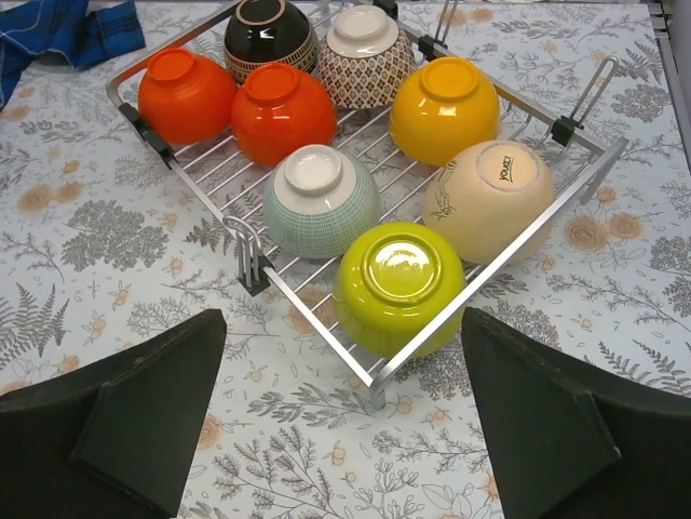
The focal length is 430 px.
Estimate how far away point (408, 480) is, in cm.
33.5
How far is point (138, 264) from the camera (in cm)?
44.3
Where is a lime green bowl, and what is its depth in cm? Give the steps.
Location: (390, 291)
Edges: (343, 328), (439, 235)
Apparent size = √((439 - 343)² + (328 - 235)²) = 134 px
True size ≈ 10.3 cm
Distance from the camera = focal length · true size / apparent size = 430 · 10.3 / 134 = 33.1 cm
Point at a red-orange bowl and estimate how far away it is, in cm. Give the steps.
Location: (284, 112)
Edges: (233, 129), (326, 92)
Apparent size = √((326 - 233)² + (129 - 92)²) = 100 px
True size ≈ 9.8 cm
Distance from the camera = focal length · true size / apparent size = 430 · 9.8 / 100 = 42.1 cm
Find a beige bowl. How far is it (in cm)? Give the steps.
Location: (495, 188)
Edges: (453, 160), (521, 231)
Apparent size = √((521 - 453)² + (231 - 160)²) = 98 px
True size ≈ 7.9 cm
Distance from the camera = focal length · true size / apparent size = 430 · 7.9 / 98 = 34.7 cm
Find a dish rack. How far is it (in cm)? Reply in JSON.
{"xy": [579, 159], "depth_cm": 45.3}
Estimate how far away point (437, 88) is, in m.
0.377
